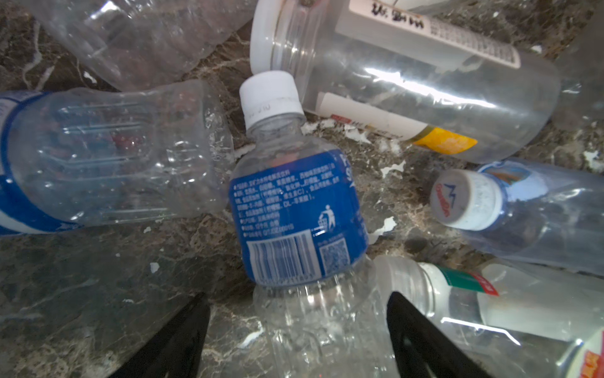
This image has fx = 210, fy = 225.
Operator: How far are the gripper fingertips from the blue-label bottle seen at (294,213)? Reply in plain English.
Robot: 4.1 centimeters, roughly.
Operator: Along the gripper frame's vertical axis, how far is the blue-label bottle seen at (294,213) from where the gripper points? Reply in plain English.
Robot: It's 4.1 centimeters up.
